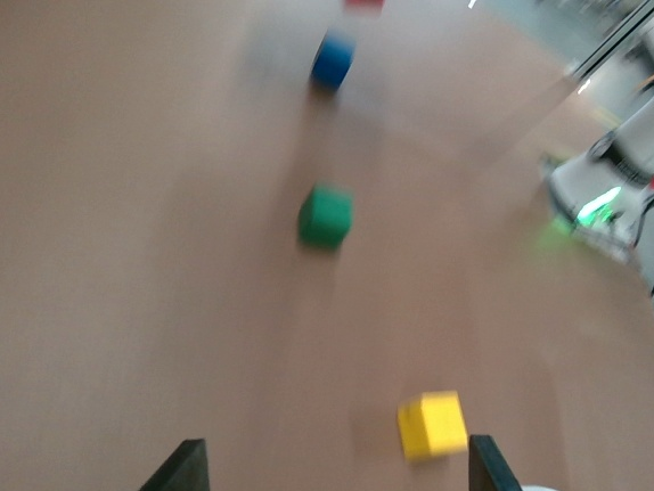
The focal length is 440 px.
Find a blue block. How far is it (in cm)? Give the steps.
Location: (335, 54)
Edges: (324, 85), (342, 37)
Apparent size = sqrt((342 - 324)**2 + (85 - 37)**2) = 51 px
Actual size ~ 7.7 cm
Depth = focal length * actual size / apparent size = 440 * 7.7 / 51 = 66.4 cm
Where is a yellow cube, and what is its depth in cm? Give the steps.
Location: (431, 424)
Edges: (400, 431), (463, 418)
Apparent size = sqrt((463 - 400)**2 + (431 - 418)**2) = 64 px
Actual size ~ 6.7 cm
Depth = focal length * actual size / apparent size = 440 * 6.7 / 64 = 46.1 cm
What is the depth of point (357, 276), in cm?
55.2
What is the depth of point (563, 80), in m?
1.325
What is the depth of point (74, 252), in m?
0.400
